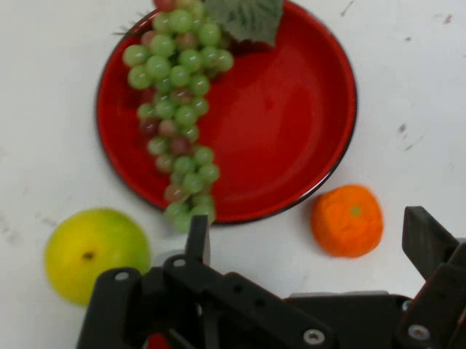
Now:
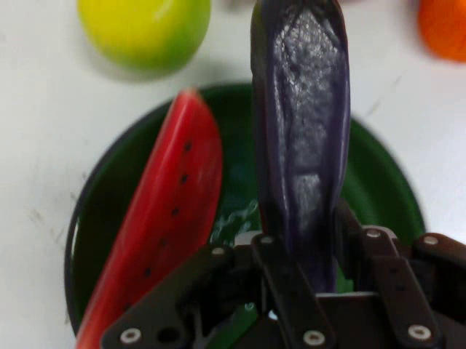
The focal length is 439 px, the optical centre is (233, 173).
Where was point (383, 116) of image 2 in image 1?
hidden
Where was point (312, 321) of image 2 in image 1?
on the gripper
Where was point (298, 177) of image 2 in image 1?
out of view
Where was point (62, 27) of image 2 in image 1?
[29, 268]
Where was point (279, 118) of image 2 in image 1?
out of view
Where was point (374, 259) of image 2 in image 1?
on the gripper
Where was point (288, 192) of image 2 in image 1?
out of view
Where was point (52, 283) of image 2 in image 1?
out of view
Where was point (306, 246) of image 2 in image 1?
out of view
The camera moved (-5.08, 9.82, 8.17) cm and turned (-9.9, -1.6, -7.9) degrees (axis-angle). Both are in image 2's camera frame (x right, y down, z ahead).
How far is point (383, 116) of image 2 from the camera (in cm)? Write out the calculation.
Match in image 1: hidden, so can't triangulate
Estimated depth ≈ 30.1 cm
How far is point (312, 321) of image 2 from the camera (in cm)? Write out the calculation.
Match in image 1: it moves with the camera, so can't triangulate
Estimated depth ≈ 9.8 cm
